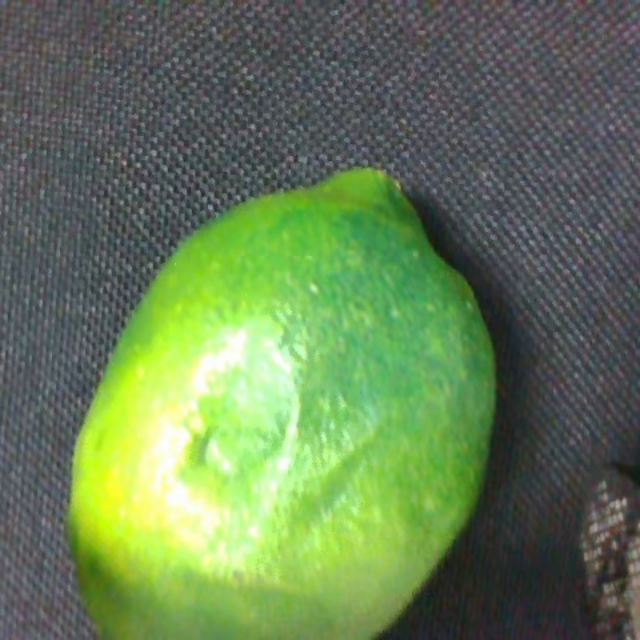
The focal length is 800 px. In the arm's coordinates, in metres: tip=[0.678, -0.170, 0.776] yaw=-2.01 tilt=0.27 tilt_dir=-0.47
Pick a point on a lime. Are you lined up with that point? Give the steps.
Lime: at (279, 459)
Where the gripper would land: (270, 531)
Gap right in the image ≈ 0.000 m
Gap up in the image ≈ 0.014 m
Image right, in the arm's axes = (cos(yaw), sin(yaw)) = (cos(-2.01), sin(-2.01)) = (-0.425, -0.905)
Image up, in the arm's axes = (-sin(yaw), cos(yaw)) = (0.905, -0.425)
Move = gap right * image right + gap up * image up = 0.000 * (-0.425, -0.905) + 0.014 * (0.905, -0.425) = (0.013, -0.006) m
Target = tip + move = (0.678, -0.170) + (0.013, -0.006) = (0.691, -0.176) m
Length of the move = sqrt(0.013^2 + (-0.006)^2) = 0.014 m
Lined up (within 0.02 m)? 0.014 < 0.02, so yes
